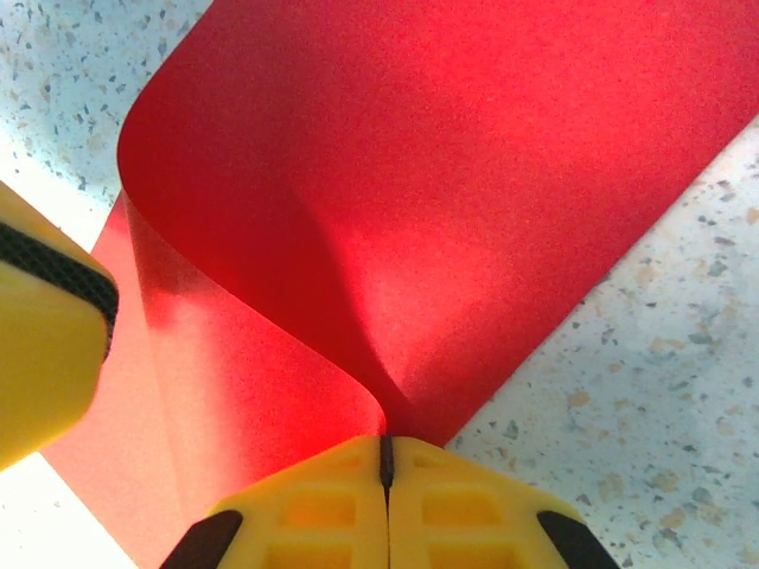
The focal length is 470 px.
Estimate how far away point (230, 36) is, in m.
0.096
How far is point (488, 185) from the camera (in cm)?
8.3
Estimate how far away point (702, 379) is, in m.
0.077
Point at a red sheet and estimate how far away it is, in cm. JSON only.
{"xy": [383, 190], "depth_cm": 8.9}
